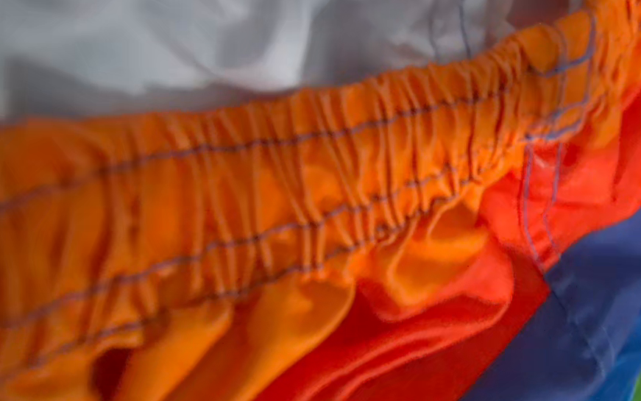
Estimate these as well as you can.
How far do you reckon pixel <100, 201> is from pixel <290, 382>? Report lengths in millimetres. Just the number.
47
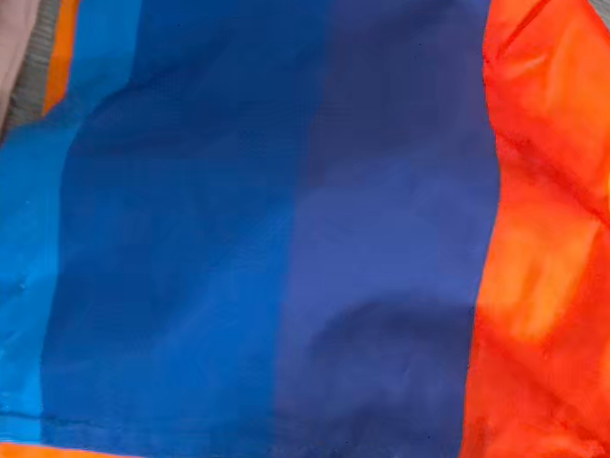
How far do you reckon pixel <483, 374> is from pixel <131, 383>? Report lengths in millimetres. Just the number.
124
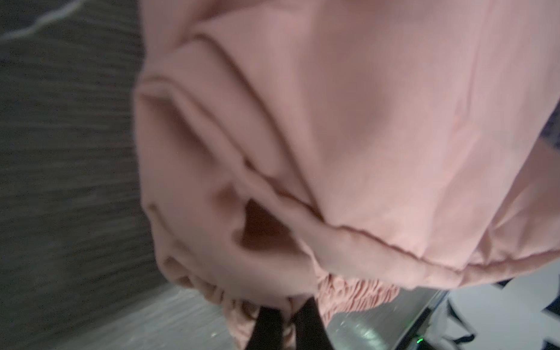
How far do you reckon pixel <80, 159> is from pixel <81, 259>? Report lengths in millimetres. Just the number.
32
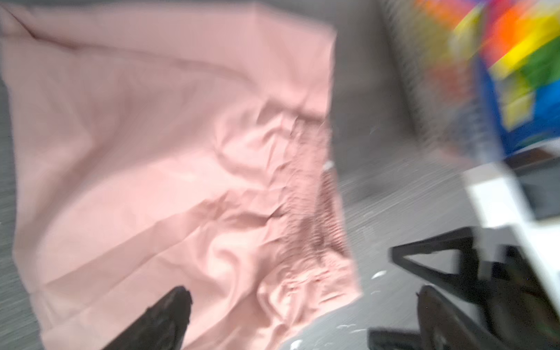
How far do you reckon pixel <541, 192> is from pixel <343, 221>? Report lengths in millimetres. Just the number.
201
